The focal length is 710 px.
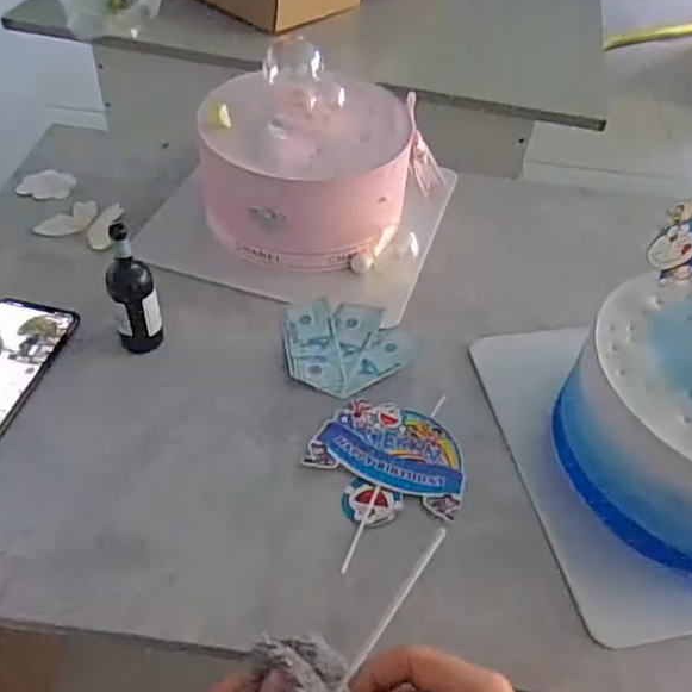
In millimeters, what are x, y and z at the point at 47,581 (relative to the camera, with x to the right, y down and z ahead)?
(-187, 148, 445)

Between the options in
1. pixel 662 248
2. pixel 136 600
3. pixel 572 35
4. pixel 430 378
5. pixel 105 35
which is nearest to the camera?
pixel 136 600

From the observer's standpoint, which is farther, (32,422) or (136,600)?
(32,422)

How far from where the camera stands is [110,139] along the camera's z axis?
2.686ft

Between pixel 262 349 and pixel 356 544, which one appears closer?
pixel 356 544

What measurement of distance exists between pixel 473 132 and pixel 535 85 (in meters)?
0.258

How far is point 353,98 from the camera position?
67.4cm

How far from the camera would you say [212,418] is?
0.543 m

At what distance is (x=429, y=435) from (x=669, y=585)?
0.628ft

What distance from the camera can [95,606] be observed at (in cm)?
43.9

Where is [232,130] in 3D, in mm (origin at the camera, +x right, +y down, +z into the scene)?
(-100, -190, 627)

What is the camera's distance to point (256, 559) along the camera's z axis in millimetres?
469

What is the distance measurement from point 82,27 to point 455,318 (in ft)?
2.529

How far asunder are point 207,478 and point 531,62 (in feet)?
3.310

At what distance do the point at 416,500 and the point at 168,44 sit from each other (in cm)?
85.0

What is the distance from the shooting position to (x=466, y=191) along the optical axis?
2.489ft

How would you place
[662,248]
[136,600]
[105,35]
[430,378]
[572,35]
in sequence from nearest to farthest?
1. [136,600]
2. [662,248]
3. [430,378]
4. [105,35]
5. [572,35]

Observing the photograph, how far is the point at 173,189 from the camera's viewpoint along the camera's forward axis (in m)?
0.747

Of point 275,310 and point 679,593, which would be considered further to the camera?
point 275,310

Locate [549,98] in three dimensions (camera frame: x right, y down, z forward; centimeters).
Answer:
(35.2, -42.8, 122.6)

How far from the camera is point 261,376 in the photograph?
573 millimetres

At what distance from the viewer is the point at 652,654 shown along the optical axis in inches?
17.54

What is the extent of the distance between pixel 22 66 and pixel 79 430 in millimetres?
1288
